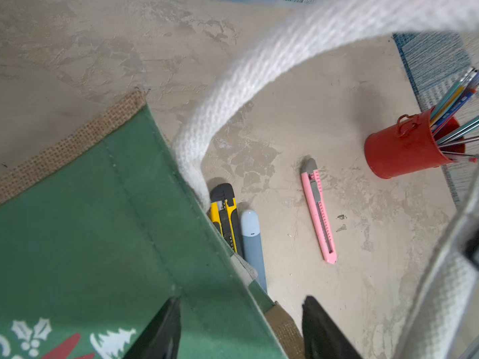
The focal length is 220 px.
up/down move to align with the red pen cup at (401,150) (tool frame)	4.9 centimetres down
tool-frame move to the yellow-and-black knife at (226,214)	2.2 centimetres left; 8.9 centimetres down; 18.7 centimetres forward
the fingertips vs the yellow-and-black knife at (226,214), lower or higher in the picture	lower
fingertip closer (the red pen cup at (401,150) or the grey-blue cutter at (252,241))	the grey-blue cutter
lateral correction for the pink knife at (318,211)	right
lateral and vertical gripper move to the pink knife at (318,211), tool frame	12.5 centimetres right; 12.4 centimetres down
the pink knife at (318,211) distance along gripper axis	24.5 centimetres
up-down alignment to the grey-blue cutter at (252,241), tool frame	11.9 centimetres down
